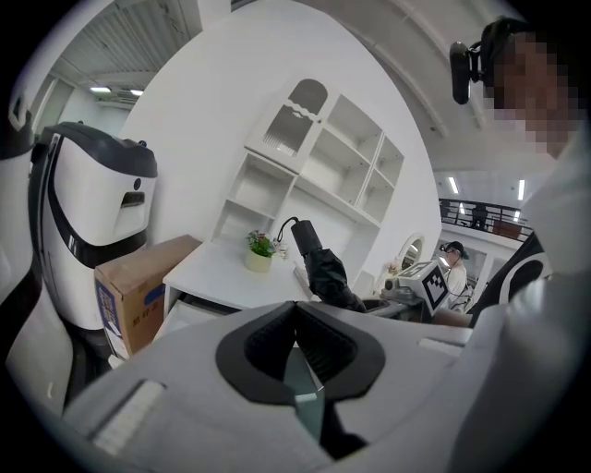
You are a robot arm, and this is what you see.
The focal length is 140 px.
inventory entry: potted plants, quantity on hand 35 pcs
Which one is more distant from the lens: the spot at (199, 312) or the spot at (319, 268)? The spot at (199, 312).
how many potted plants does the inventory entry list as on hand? the entry lists 35 pcs on hand.
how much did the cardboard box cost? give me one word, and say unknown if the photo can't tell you unknown
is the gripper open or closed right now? it looks closed, with the tips of its black jaws together.
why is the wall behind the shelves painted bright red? it isn't red, the wall behind the shelves is white.
